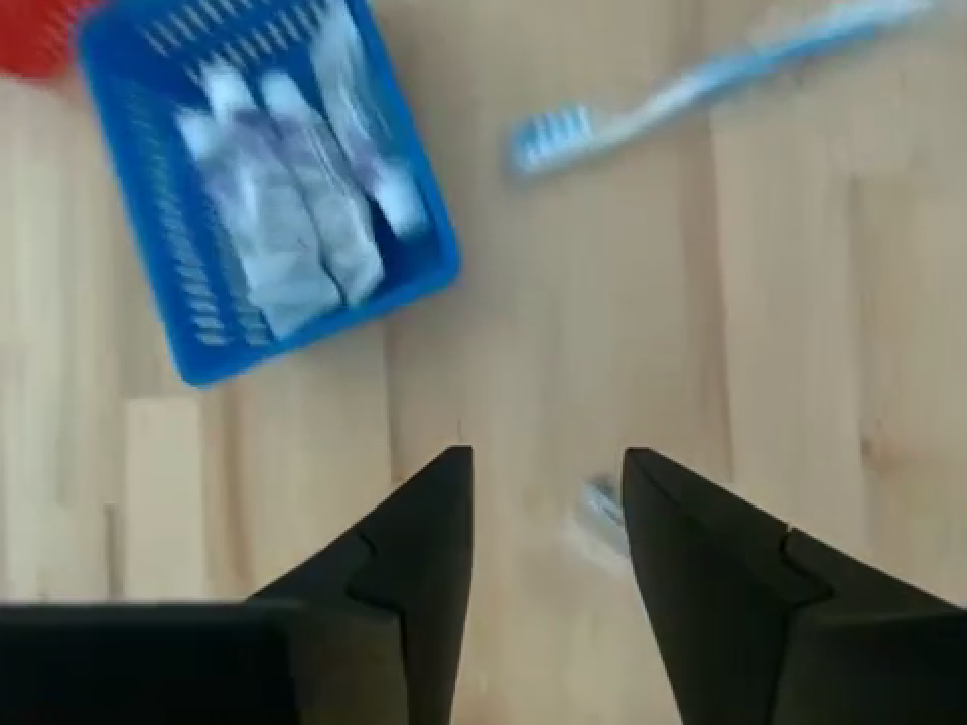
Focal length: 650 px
The sideways and vertical offset from the gripper's axis to the toothbrush is 2 cm right and 5 cm up.
Centering the claw on the red basket located at column 7, row 37 means moving it 23 cm left and 10 cm up.
The blue slotted plastic basket located at column 150, row 39 lies roughly 26 cm from the fingertips.
Looking down the gripper's axis, the fingertips are behind the red basket located at column 7, row 37 by 22 cm.
The remaining forward travel before the fingers are even with the toothbrush is 17 cm.
